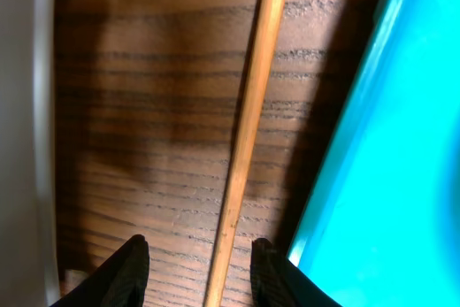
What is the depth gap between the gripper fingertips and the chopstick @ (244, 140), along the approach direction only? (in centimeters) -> 2.4 centimeters.
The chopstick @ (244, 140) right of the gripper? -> Yes.
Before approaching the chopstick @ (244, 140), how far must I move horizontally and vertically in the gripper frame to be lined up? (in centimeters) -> Right by 1.7 centimeters / up by 2.9 centimeters.
